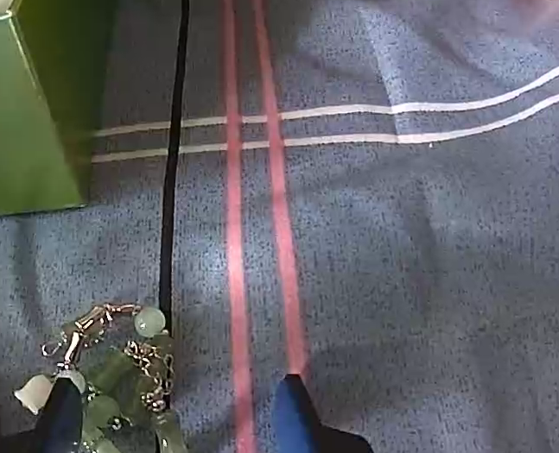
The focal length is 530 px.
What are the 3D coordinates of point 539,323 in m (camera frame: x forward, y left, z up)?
(0.141, -0.077, -0.027)

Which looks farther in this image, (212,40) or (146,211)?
(212,40)

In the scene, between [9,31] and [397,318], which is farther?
[397,318]

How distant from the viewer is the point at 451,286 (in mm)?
147

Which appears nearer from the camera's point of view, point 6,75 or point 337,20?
point 6,75

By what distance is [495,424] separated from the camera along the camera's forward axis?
0.406 ft

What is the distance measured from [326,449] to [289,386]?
25 mm

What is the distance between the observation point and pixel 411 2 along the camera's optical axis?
22.2 cm

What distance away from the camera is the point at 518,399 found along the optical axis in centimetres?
12.8

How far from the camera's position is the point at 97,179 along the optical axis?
0.171 m

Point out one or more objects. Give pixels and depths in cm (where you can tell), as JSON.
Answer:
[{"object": "jade-green bracelet", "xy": [131, 412]}, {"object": "blue striped cloth", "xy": [491, 256], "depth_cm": 15.2}]

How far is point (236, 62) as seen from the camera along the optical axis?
0.210m

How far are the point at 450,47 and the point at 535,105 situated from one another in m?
0.045

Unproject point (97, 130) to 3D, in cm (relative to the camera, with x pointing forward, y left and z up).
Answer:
(18.5, 6.6, 3.6)

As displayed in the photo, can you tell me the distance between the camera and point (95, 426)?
0.364ft

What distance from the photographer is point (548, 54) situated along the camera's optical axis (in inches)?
7.90

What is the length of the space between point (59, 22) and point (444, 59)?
0.149 meters

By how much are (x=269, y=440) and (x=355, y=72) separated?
14.3 cm
